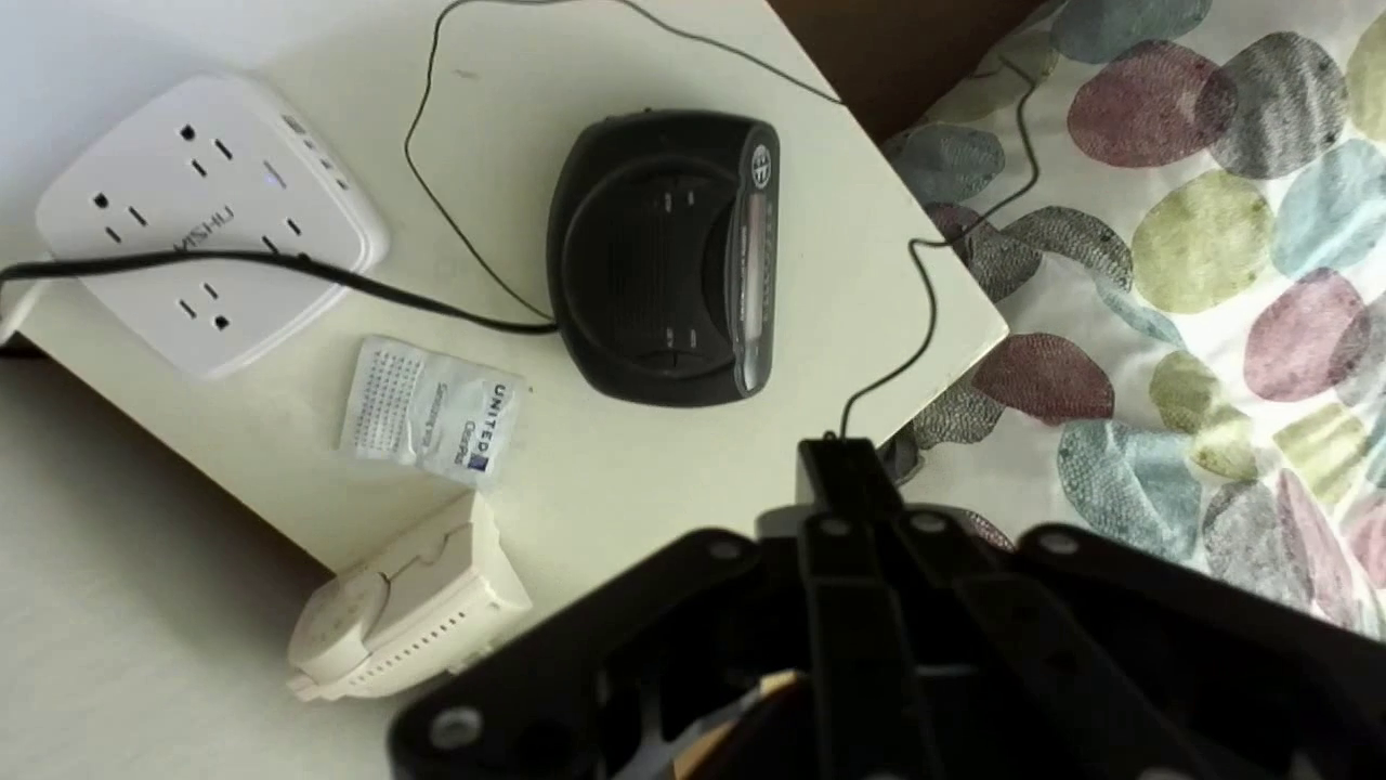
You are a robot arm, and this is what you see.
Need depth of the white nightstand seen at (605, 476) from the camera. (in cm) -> 42 centimeters
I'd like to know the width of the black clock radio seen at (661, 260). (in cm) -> 11 centimeters
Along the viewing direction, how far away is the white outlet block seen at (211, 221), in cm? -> 32 centimeters
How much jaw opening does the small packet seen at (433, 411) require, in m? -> 0.08 meters
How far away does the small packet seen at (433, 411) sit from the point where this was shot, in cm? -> 39 centimeters
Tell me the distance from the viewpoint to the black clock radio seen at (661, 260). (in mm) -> 348 millimeters
